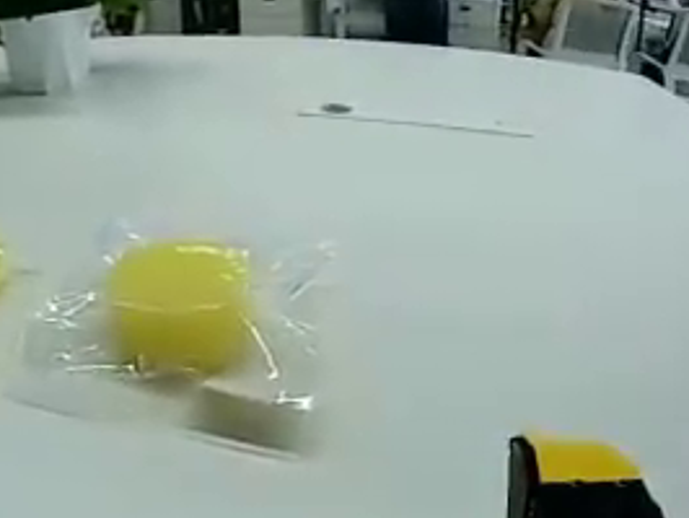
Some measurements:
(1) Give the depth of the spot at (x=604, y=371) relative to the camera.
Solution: The spot at (x=604, y=371) sits about 0.283 m away.
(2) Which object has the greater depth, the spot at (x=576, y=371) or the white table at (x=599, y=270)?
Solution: It would be the white table at (x=599, y=270).
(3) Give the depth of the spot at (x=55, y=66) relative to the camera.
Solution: Maybe 0.689 m.
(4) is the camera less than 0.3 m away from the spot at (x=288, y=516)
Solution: yes
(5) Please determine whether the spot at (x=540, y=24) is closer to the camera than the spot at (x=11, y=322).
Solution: no
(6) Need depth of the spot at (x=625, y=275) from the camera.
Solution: The camera is 0.370 m from the spot at (x=625, y=275).
